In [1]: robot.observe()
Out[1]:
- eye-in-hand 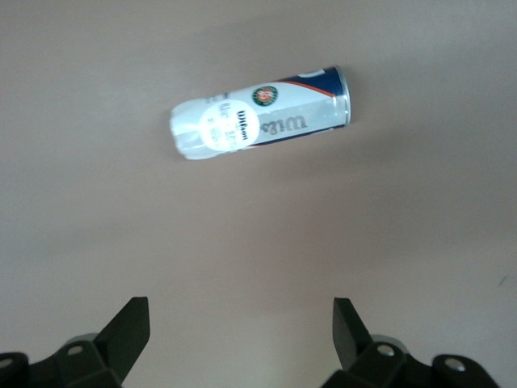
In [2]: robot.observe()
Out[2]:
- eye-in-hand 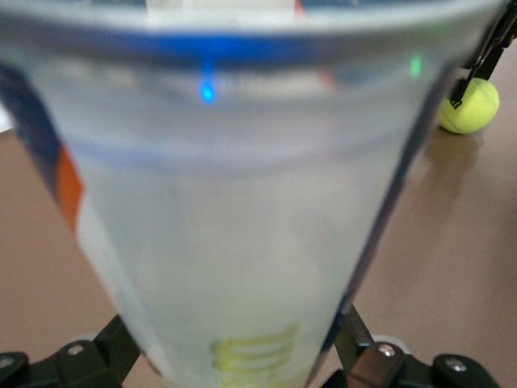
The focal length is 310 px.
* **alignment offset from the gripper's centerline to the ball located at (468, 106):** 25.9cm to the right, then 15.3cm up.
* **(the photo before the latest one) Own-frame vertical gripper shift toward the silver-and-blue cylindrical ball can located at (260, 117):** Up.
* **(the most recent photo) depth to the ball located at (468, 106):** 37.1cm.
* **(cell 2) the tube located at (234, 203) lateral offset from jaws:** 0.8cm to the left.
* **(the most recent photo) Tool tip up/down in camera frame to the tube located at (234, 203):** Up.
